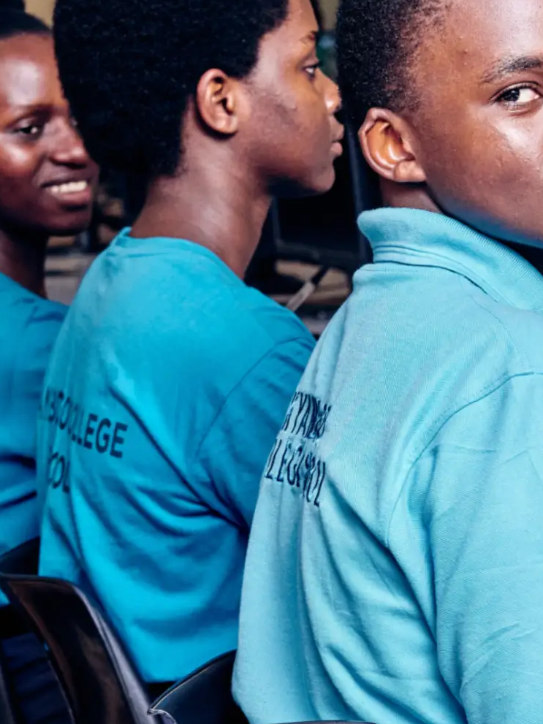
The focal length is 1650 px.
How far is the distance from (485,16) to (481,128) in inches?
3.0

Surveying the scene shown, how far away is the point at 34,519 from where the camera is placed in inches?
82.0

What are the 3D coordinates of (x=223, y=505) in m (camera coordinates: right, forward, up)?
(-0.04, 1.50, -0.13)

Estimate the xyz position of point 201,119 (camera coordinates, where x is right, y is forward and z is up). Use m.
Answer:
(-0.07, 1.72, 0.25)

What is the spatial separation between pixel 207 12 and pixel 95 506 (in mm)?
536

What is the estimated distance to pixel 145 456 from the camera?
1.51 metres

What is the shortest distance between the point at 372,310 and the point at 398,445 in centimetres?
13

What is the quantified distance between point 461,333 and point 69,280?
10.8ft

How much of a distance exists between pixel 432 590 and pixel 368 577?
4 cm

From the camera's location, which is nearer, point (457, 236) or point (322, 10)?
point (457, 236)

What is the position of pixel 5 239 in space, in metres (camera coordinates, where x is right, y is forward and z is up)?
(-0.37, 2.31, 0.17)

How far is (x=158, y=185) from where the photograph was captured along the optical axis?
1.73 metres

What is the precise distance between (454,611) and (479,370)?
15cm

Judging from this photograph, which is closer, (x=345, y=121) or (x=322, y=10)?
(x=345, y=121)

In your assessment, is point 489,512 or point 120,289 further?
point 120,289

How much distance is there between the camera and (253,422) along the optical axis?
4.85ft

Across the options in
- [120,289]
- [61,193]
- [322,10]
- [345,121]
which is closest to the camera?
[345,121]

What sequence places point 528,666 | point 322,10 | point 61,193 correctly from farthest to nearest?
point 322,10 > point 61,193 > point 528,666

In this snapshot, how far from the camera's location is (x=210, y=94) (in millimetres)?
1717

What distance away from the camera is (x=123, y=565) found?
155 cm

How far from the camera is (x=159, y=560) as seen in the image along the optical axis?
60.6 inches

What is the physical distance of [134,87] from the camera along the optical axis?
1.73 metres

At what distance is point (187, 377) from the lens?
150 cm
